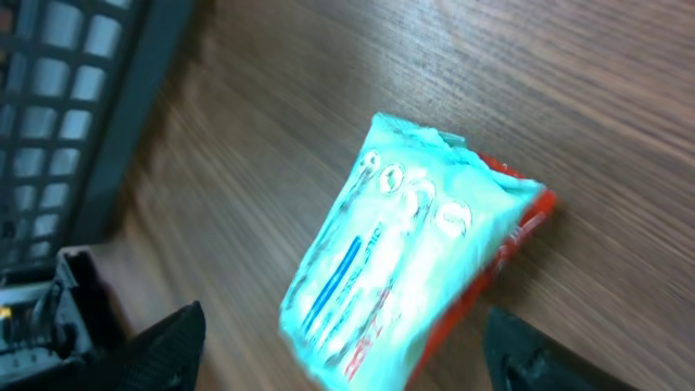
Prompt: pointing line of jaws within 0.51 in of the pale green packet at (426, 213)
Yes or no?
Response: no

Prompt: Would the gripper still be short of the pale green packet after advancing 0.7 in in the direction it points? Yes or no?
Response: yes

